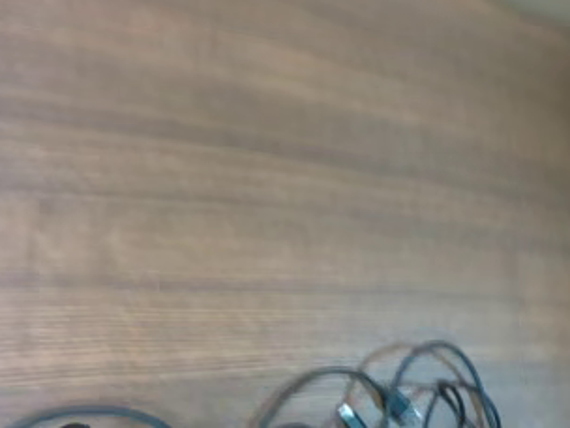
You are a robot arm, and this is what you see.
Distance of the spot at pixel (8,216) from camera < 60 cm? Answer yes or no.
Yes.

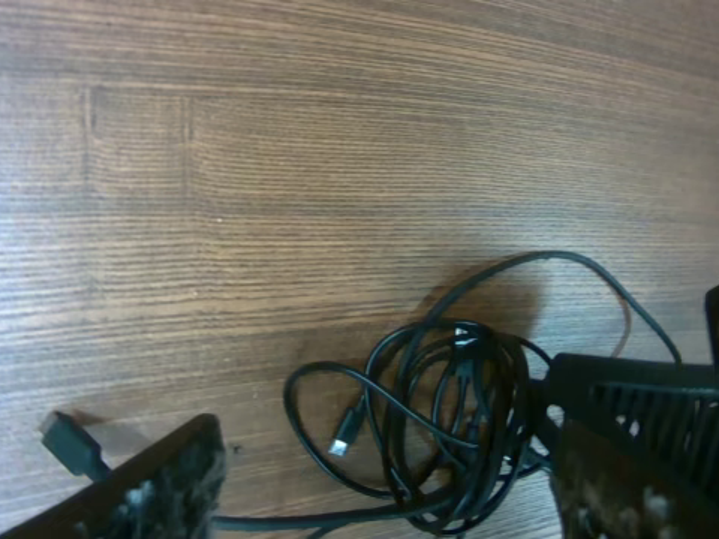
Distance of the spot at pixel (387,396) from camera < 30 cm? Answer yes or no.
Yes.

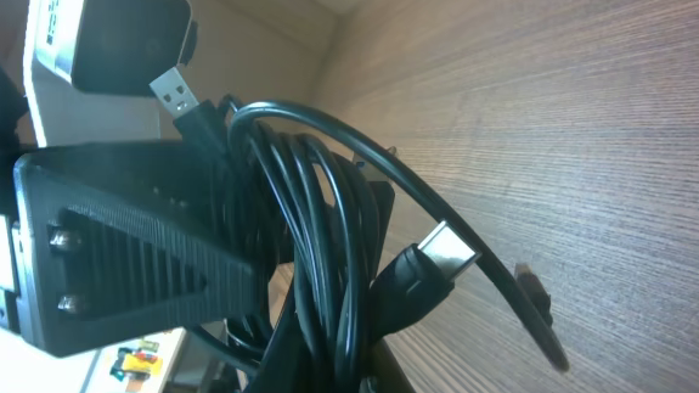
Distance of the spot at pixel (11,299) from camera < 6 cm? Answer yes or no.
No.

